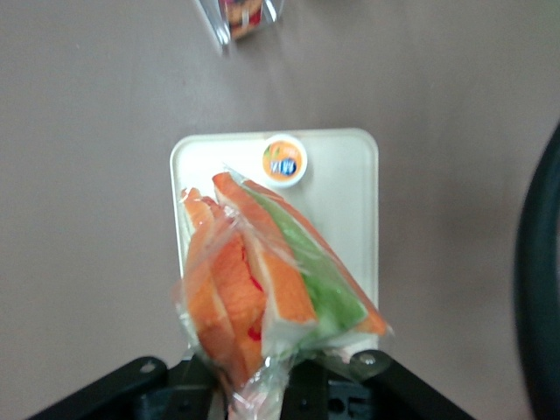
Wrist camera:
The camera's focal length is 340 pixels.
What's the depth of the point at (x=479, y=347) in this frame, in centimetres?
The depth is 50.0 centimetres.
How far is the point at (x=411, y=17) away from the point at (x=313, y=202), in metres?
The distance is about 0.265 metres.
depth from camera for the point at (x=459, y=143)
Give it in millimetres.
Its depth is about 451 millimetres.
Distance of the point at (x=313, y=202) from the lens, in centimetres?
I'd estimate 45.2 centimetres.
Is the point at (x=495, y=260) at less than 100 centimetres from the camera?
Yes.
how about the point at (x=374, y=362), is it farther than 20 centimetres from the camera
No.
